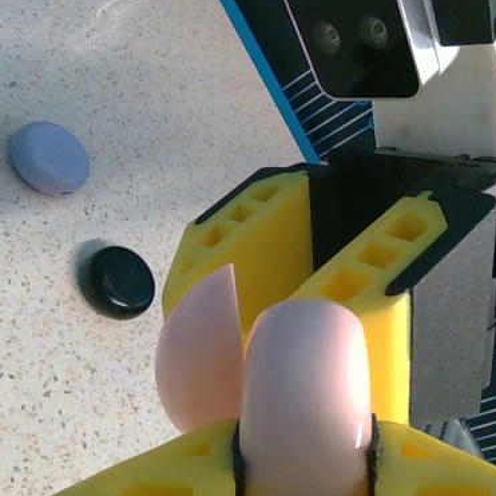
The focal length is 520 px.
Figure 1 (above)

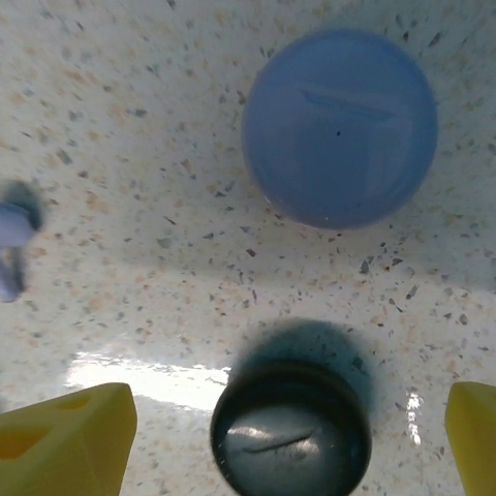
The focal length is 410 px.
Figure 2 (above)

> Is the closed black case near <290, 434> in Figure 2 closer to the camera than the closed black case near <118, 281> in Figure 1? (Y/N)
Y
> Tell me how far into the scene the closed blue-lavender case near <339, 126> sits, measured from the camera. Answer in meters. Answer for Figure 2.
approx. 0.095 m
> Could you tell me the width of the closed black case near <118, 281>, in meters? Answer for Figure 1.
approx. 0.045 m
